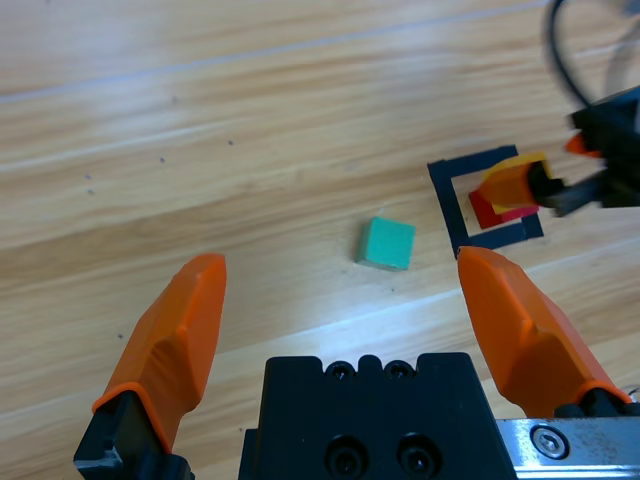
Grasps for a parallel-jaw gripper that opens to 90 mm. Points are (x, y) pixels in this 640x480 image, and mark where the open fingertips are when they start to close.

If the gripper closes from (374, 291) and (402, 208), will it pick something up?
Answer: Yes

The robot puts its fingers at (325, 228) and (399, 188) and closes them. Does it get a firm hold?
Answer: No

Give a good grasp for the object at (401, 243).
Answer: [[377, 287], [386, 209]]

